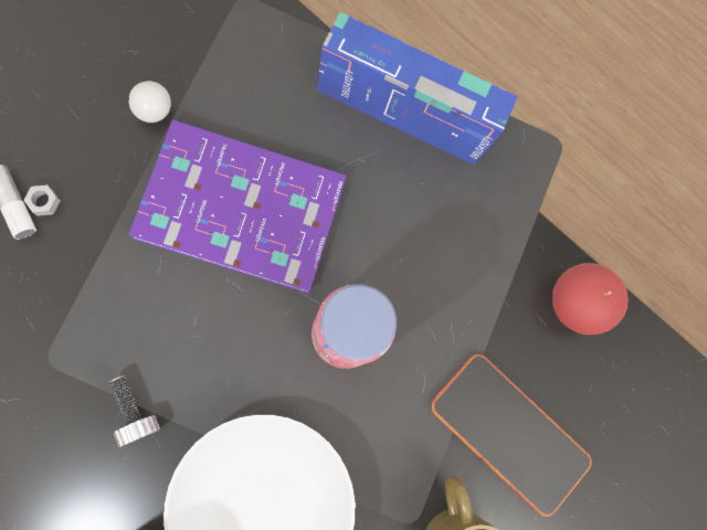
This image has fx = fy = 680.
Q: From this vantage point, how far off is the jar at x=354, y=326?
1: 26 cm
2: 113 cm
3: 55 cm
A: 3
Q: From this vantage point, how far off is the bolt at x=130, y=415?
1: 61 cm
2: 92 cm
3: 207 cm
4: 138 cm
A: 1
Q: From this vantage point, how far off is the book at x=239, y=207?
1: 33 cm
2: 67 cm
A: 2
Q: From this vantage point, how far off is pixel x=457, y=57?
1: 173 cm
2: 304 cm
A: 1
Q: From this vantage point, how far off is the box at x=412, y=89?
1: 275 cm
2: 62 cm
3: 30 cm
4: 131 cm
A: 2
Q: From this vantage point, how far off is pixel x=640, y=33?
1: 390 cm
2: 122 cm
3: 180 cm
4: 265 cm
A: 3
